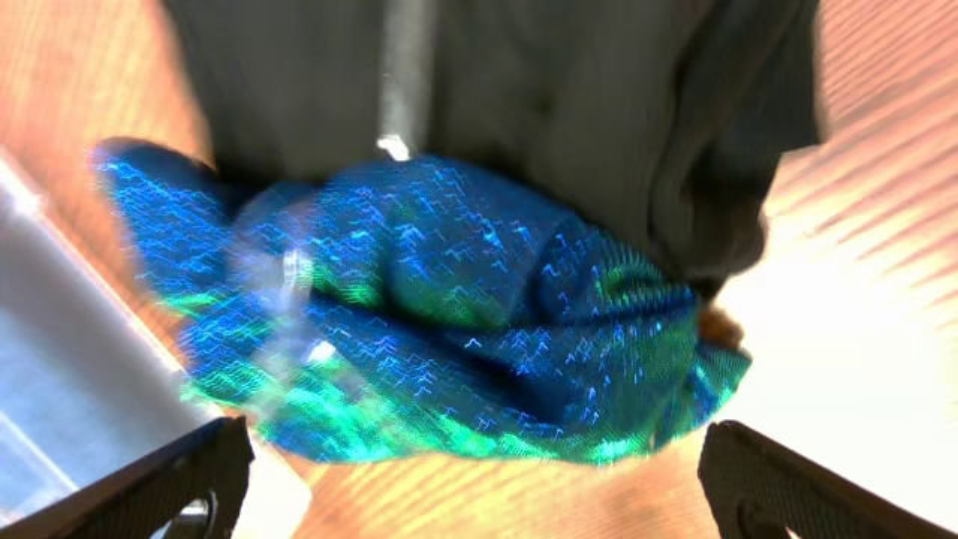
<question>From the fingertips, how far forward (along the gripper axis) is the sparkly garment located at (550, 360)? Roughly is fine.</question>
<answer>Still 0.06 m.</answer>
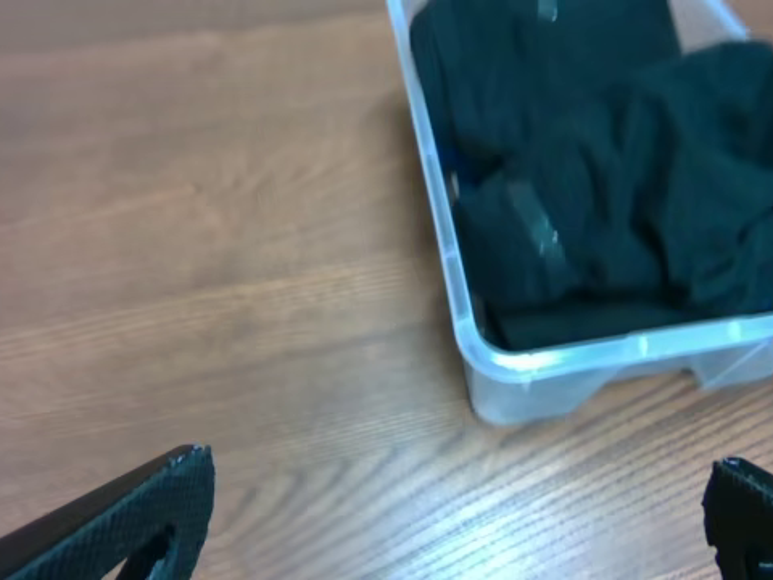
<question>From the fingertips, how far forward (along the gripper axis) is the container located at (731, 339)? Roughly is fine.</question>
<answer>Still 0.15 m.</answer>
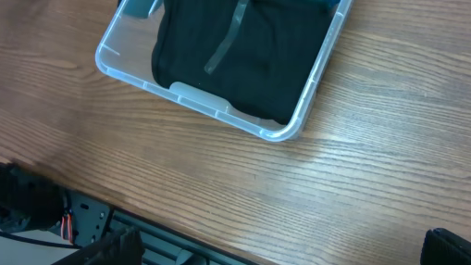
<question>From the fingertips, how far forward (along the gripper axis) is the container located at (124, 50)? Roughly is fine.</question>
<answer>Still 0.34 m.</answer>
